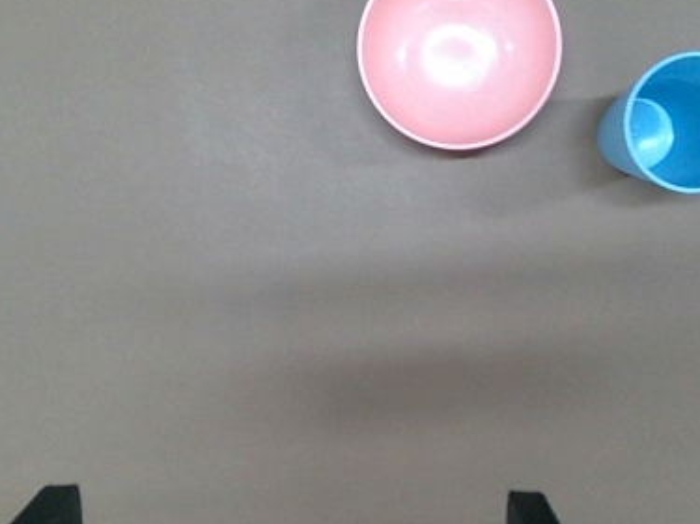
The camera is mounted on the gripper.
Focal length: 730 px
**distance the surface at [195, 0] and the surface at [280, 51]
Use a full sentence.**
As the crow flies, the surface at [195, 0] to the surface at [280, 51] is 7.5 centimetres.

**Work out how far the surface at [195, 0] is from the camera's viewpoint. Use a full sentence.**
From where the picture was taken, the surface at [195, 0] is about 53.4 centimetres away.

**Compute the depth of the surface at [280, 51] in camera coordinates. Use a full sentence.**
The surface at [280, 51] is at a depth of 53.5 centimetres.

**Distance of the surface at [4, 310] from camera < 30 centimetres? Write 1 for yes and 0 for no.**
0

